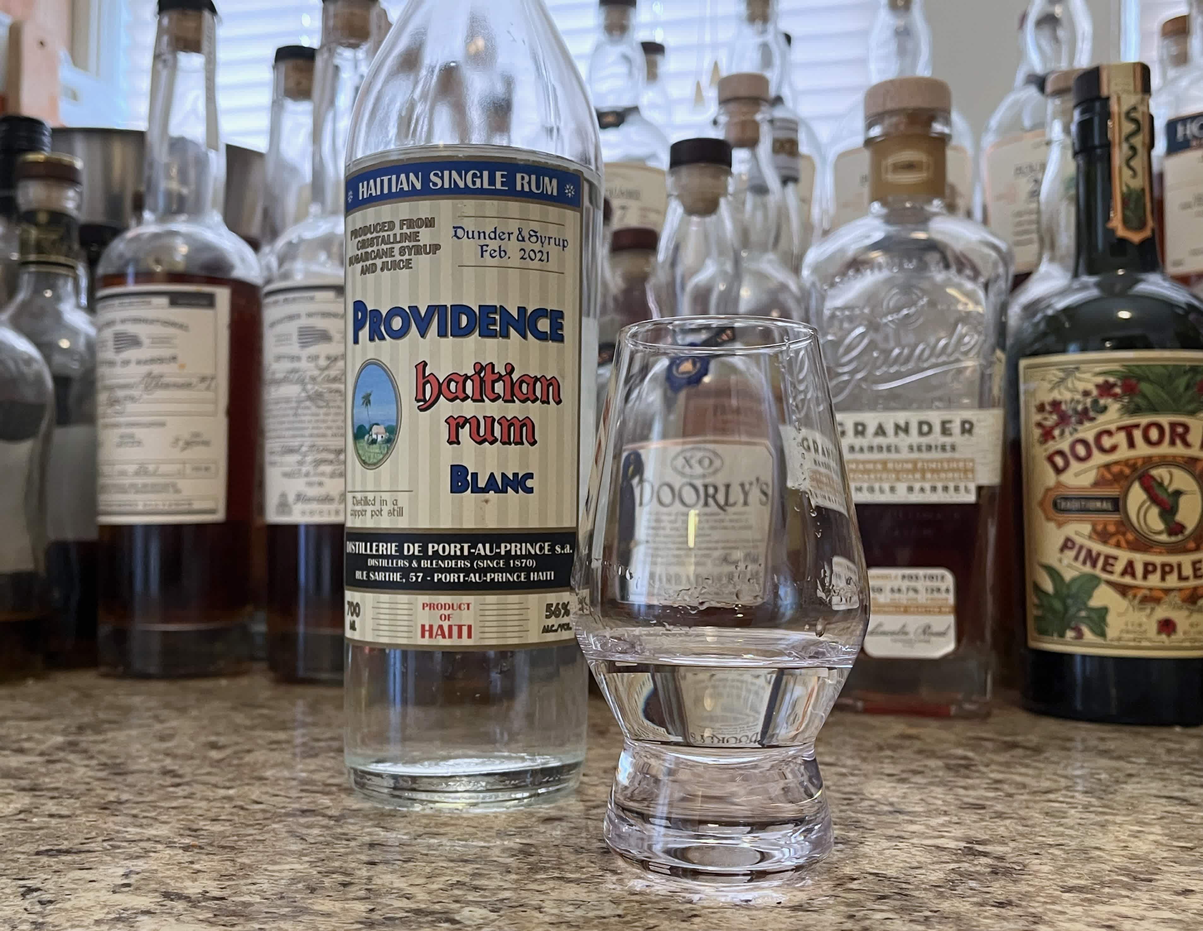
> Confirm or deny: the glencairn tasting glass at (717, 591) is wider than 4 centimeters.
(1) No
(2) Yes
(2) Yes
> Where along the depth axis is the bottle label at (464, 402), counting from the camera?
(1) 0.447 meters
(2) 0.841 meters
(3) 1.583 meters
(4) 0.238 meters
(1) 0.447 meters
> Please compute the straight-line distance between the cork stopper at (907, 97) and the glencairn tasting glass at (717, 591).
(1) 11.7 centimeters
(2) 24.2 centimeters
(2) 24.2 centimeters
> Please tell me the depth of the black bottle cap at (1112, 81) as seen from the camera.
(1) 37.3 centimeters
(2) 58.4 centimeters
(2) 58.4 centimeters
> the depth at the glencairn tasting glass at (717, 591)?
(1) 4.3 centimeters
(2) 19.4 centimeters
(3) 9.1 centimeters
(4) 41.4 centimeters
(4) 41.4 centimeters
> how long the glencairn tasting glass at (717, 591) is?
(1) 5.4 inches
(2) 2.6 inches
(1) 5.4 inches
